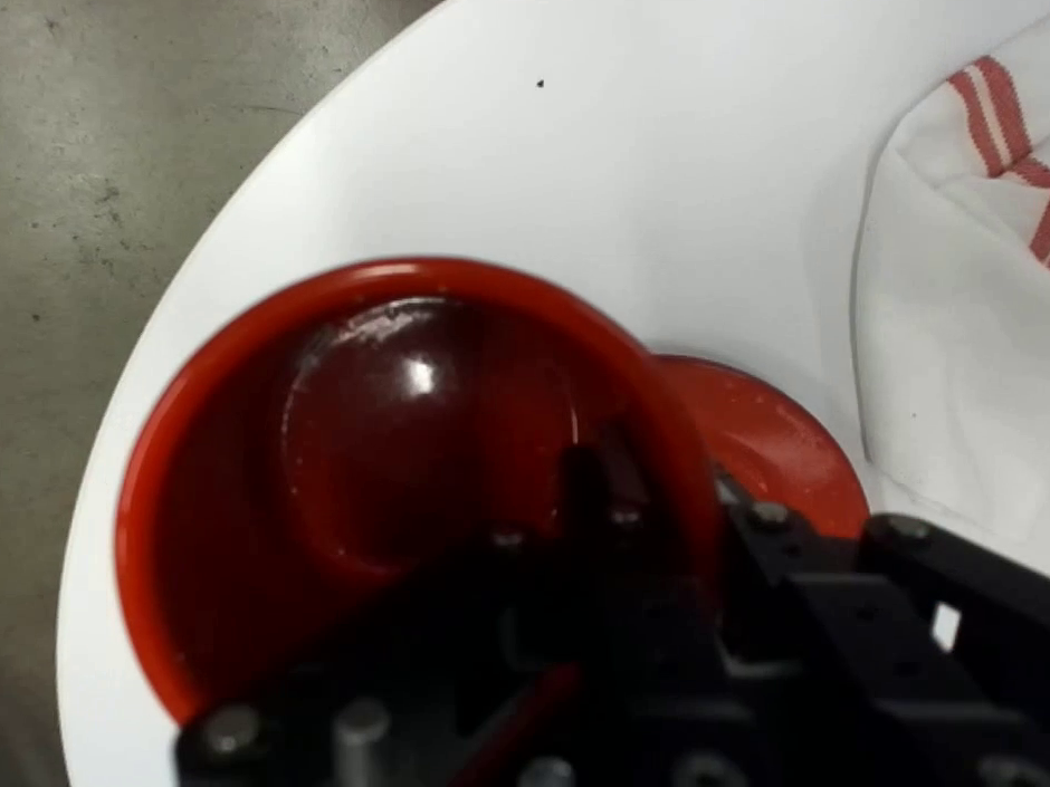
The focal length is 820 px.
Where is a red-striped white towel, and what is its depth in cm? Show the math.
Pixel: (1024, 294)
Endpoints: (1025, 31), (1025, 535)
Span in the image = 535 − 31 = 504 px
Actual span ≈ 24.8 cm
Distance = focal length × actual span / span in the image = 820 × 24.8 / 504 = 40.3 cm
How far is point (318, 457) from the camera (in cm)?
18.6
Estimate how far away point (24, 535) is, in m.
1.232
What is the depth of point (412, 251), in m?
0.394
